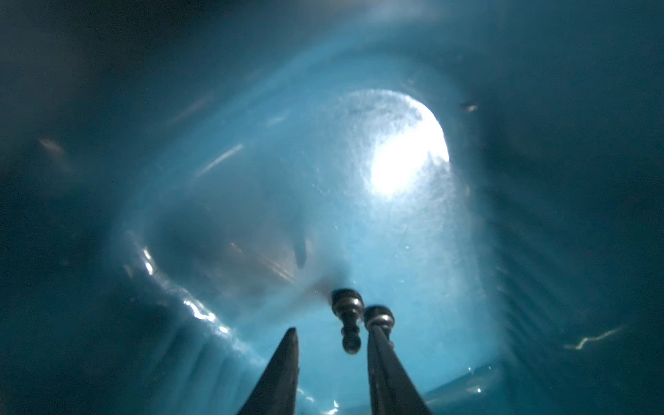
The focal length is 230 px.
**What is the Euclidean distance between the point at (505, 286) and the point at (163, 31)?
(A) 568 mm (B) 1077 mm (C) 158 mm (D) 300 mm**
(C) 158 mm

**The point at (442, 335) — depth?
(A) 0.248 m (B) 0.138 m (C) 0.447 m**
(B) 0.138 m

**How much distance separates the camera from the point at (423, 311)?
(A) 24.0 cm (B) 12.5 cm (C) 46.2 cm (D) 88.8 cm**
(B) 12.5 cm

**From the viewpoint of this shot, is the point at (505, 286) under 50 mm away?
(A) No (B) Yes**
(A) No

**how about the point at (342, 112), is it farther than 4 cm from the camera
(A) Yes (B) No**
(A) Yes

